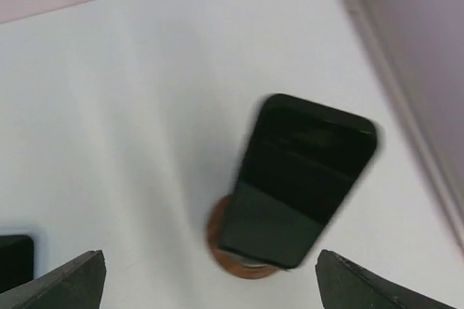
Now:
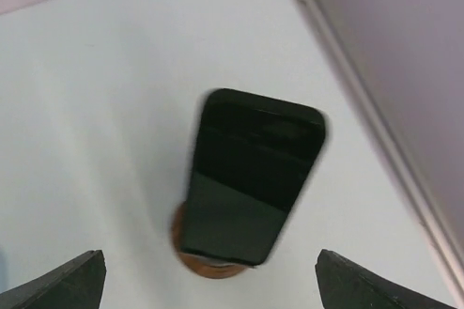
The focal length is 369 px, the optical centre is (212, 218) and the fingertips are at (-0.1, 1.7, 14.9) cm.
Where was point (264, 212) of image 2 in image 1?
[305, 217]
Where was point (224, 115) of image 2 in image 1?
[280, 119]
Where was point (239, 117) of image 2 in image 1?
[294, 123]
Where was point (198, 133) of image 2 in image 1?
[252, 134]
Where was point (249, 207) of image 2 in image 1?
[290, 211]
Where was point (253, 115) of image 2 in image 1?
[308, 121]
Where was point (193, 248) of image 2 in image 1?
[230, 246]
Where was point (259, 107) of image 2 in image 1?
[320, 116]
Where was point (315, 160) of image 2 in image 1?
[363, 168]
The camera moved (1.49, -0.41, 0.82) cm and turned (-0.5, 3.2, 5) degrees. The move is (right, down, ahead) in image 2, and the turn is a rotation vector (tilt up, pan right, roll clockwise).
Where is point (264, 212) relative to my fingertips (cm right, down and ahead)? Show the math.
In image 1: (305, 217)
Lens distortion: small
Corrected for the turn = (305, 217) rotated by (0.5, -3.2, -5) degrees = (283, 207)
Parallax in x = 283 − 264 = 19 px
Pixels from centre = 283 − 212 = 71 px
Depth = (focal length × move right − pixels from centre × move ahead) / parallax = (369 × 1.49 − 71 × 0.82) / 19 = (549.81 − 58.22) / 19 = 491.59 / 19 = 25.9 cm
Right of the camera = (x − centre x) × depth / focal length = (264 − 212) × 25.9 / 369 = 3.6 cm
Down from the camera = (y − centre y) × depth / focal length = (212 − 218) × 25.9 / 369 = -0.4 cm
From the fingertips = (right, down, depth) − fingertips = (3.6, -0.4, 25.9) − (-0.1, 1.7, 14.9) = (3.7, -2.1, 11.0) cm
Between the fingers? no
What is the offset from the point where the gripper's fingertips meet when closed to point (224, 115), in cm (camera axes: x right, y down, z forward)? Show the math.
In image 1: (280, 119)
Lens distortion: small
Corrected for the turn = (280, 119) rotated by (0.5, -3.2, -5) degrees = (250, 112)
Parallax in x = 250 − 224 = 26 px
Pixels from centre = 250 − 212 = 38 px
Depth = (focal length × move right − pixels from centre × move ahead) / parallax = (369 × 1.49 − 38 × 0.82) / 26 = (549.81 − 31.16) / 26 = 518.65 / 26 = 19.9 cm
Right of the camera = (x − centre x) × depth / focal length = (224 − 212) × 19.9 / 369 = 0.6 cm
Down from the camera = (y − centre y) × depth / focal length = (115 − 218) × 19.9 / 369 = -5.6 cm
From the fingertips = (right, down, depth) − fingertips = (0.6, -5.6, 19.9) − (-0.1, 1.7, 14.9) = (0.7, -7.3, 5.0) cm
Between the fingers? no
